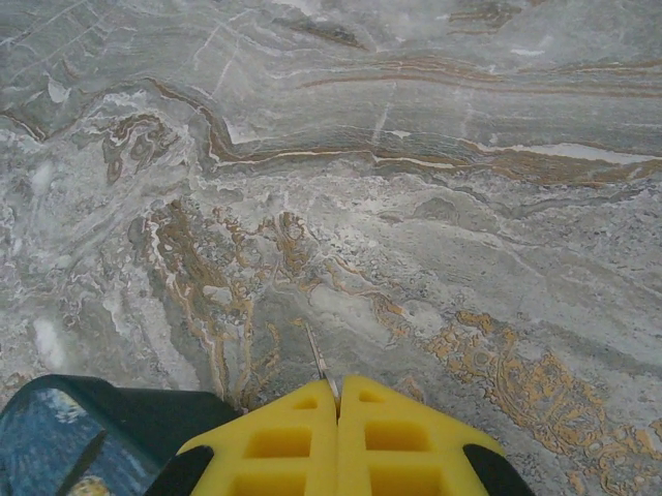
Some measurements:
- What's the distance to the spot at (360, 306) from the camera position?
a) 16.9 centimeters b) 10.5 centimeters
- a
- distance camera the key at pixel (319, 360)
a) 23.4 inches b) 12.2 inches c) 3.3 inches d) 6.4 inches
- d
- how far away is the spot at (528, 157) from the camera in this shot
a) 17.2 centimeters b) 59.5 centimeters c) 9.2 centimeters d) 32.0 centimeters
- a
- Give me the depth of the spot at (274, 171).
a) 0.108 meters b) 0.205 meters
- b
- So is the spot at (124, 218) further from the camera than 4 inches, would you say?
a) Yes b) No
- a
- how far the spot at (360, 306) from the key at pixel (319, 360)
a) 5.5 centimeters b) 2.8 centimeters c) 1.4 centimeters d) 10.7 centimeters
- b
